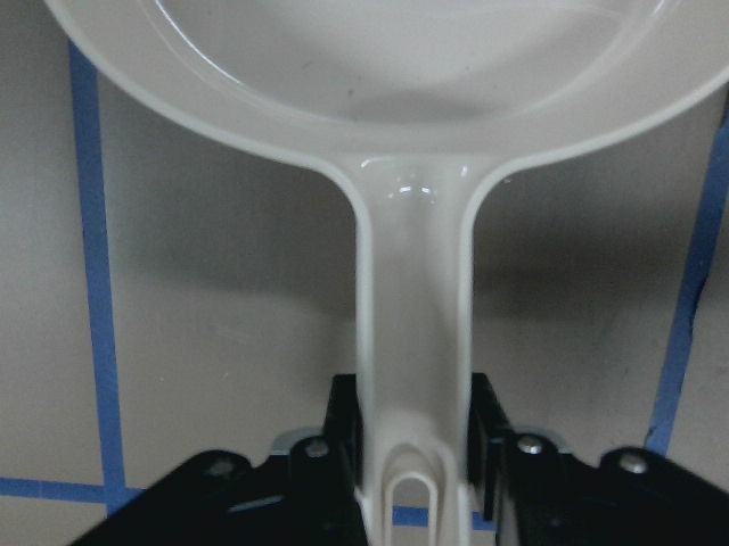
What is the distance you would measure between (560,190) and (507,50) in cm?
5.5

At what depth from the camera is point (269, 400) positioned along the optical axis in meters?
0.23

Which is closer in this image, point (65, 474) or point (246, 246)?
point (246, 246)

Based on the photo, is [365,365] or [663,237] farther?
[663,237]

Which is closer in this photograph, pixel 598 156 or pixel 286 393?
pixel 598 156

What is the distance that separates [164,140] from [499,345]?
154 mm

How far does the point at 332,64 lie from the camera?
0.614ft

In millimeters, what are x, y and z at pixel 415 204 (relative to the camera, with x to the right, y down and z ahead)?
(12, -20, 156)

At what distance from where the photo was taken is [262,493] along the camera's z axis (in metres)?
0.10

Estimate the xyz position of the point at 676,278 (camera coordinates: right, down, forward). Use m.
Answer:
(0.119, 0.003, 0.209)

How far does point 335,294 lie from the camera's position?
8.44 inches

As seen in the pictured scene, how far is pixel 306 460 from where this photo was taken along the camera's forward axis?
0.345 feet

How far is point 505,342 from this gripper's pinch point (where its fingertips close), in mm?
73

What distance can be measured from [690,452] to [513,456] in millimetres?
168

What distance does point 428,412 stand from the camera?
0.16m

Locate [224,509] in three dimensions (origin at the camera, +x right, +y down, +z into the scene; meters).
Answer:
(-0.027, 0.043, 0.097)

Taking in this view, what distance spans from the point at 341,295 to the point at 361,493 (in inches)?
3.34

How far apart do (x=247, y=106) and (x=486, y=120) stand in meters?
0.08

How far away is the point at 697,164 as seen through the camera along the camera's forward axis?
7.81 inches

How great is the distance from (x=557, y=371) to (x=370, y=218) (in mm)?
116

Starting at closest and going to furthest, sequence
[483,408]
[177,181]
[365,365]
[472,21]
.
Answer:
1. [483,408]
2. [365,365]
3. [472,21]
4. [177,181]

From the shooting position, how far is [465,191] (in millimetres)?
155

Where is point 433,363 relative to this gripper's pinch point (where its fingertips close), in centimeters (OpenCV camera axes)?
(0.6, -1.2, -0.3)

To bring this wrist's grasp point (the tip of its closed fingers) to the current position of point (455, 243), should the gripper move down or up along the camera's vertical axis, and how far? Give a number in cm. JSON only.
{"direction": "up", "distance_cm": 4.7}

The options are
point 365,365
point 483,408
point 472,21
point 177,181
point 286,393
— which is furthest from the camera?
point 286,393

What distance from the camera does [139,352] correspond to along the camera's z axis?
0.733 ft

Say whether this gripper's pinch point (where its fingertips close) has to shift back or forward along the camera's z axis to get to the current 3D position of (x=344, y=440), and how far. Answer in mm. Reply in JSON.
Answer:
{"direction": "back", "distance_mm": 42}
